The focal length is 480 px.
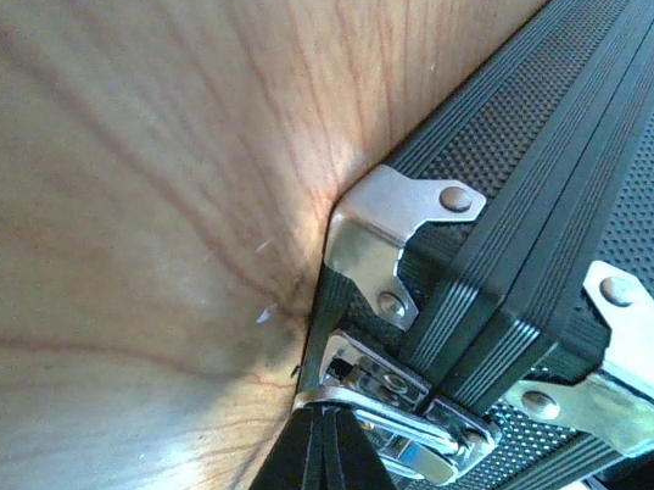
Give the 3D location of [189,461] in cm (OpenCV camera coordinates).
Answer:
(-2.7, 4.3, 9.2)

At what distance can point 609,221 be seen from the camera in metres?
0.095

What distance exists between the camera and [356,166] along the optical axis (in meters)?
0.087

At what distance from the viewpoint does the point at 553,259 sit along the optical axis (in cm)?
8.5

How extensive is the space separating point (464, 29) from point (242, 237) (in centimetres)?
7.2

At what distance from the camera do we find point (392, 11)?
66mm

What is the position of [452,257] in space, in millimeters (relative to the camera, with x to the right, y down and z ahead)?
(22, 2, 82)

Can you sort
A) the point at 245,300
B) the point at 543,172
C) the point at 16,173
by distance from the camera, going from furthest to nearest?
the point at 543,172 → the point at 245,300 → the point at 16,173

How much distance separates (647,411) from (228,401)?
0.072 meters

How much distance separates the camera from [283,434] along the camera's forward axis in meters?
0.075

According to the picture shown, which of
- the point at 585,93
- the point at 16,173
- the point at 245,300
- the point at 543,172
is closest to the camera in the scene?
the point at 16,173

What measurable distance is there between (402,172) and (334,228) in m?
0.019

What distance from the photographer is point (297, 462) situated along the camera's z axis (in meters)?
0.067

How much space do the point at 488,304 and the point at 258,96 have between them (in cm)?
5.2

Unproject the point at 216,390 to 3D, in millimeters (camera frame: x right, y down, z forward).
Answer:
(-20, 26, 84)

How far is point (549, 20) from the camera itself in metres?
0.152

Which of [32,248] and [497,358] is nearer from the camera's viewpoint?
[32,248]

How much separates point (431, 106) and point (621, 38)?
3.24 inches

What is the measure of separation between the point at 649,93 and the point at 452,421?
10.2 centimetres

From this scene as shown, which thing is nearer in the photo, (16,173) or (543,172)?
(16,173)

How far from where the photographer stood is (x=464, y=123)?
109 millimetres

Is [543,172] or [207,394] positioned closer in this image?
[207,394]

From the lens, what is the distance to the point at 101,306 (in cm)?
4.3
